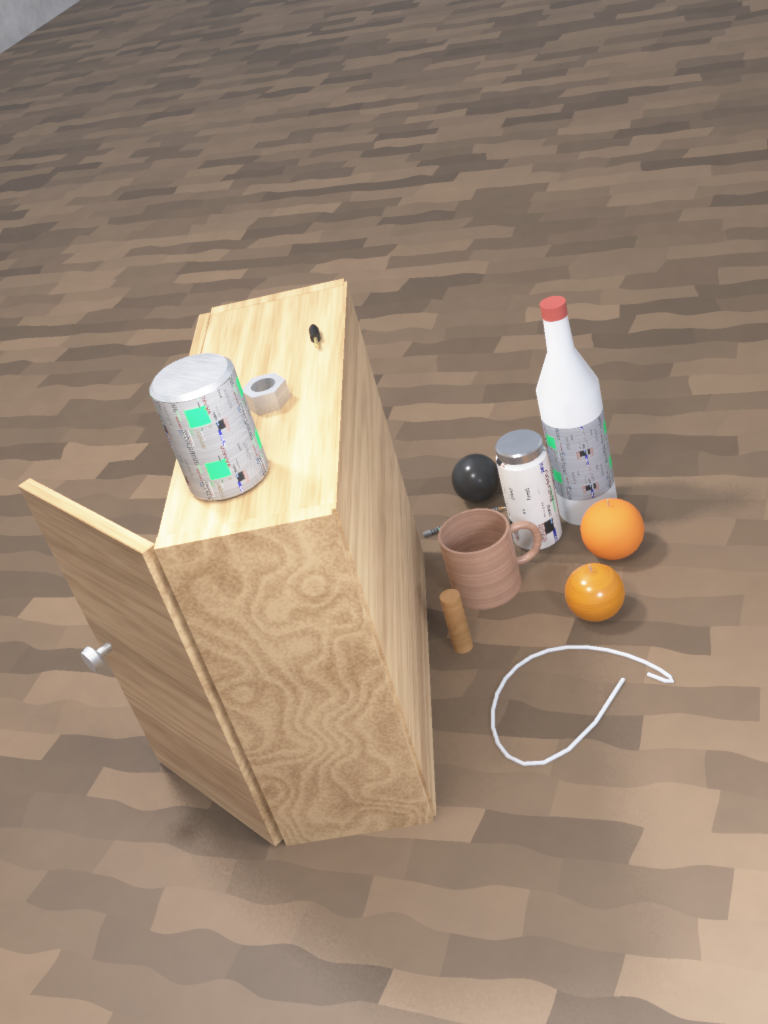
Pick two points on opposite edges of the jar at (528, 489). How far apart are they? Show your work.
Real span ≈ 5.9 cm
Edges: (503, 494), (552, 485)
Span in pixels = √((552 − 503)² + (494 − 485)²) = 50 px
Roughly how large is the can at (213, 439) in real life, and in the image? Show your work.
Real span ≈ 12.6 cm
Edges: (184, 358), (235, 497)
Span in pixels = √((235 − 184)² + (497 − 358)²) = 148 px
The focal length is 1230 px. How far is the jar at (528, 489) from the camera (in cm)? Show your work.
Distance = focal length × real span / span in pixels = 1230 × 5.9 / 50 = 145.1 cm
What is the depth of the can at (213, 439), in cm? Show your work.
Distance = focal length × real span / span in pixels = 1230 × 12.6 / 148 = 104.7 cm
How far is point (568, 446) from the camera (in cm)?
149.2
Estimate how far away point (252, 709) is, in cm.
114.6
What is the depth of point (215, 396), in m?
1.009
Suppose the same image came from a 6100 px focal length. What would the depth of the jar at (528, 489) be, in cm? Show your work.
Distance = focal length × real span / span in pixels = 6100 × 5.9 / 50 = 719.8 cm
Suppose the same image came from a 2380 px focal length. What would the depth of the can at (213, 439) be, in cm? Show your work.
Distance = focal length × real span / span in pixels = 2380 × 12.6 / 148 = 202.6 cm
